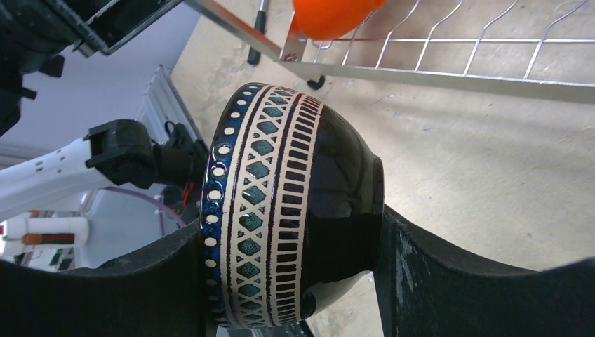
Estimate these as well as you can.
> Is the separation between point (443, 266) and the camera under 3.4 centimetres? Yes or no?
No.
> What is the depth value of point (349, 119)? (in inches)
13.4 inches.
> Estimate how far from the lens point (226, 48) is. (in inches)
20.6 inches.
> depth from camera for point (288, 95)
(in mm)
117 millimetres.
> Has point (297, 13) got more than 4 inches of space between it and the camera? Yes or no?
Yes.
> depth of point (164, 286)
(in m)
0.071 metres.
